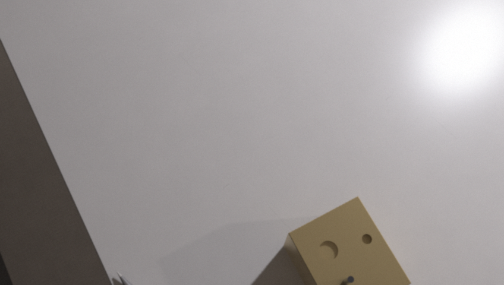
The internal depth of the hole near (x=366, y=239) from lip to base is 7 millimeters.
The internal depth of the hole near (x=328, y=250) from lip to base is 3 millimeters.
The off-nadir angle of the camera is 20°.
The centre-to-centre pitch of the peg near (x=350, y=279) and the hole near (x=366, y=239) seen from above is 41 millimeters.
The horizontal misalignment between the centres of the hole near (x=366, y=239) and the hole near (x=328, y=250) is 35 millimeters.
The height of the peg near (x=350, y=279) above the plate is 23 millimeters.
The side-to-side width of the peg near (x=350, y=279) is 5 millimeters.
